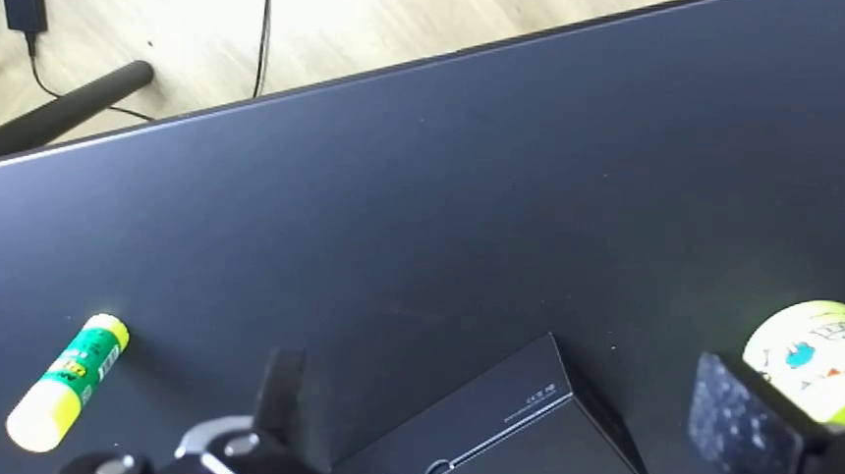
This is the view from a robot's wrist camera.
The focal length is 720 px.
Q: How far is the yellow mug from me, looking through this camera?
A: Around 42.7 cm.
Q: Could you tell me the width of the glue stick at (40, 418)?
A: Roughly 3.0 cm.
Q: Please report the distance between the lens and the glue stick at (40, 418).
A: Somewhere near 40.7 cm.
